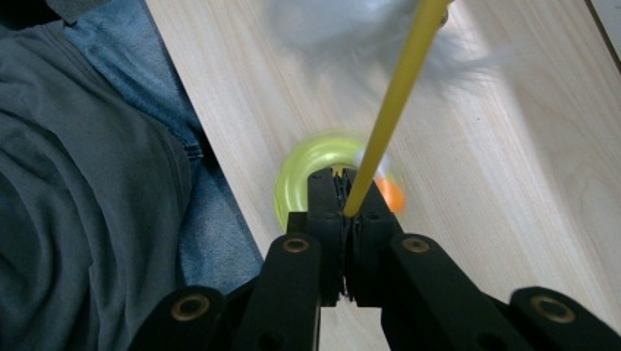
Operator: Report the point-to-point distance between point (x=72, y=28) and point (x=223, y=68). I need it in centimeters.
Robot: 17.0
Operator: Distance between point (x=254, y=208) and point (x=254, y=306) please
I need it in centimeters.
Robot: 21.2
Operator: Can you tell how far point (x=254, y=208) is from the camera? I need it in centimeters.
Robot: 26.4
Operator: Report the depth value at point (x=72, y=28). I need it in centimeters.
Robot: 30.7
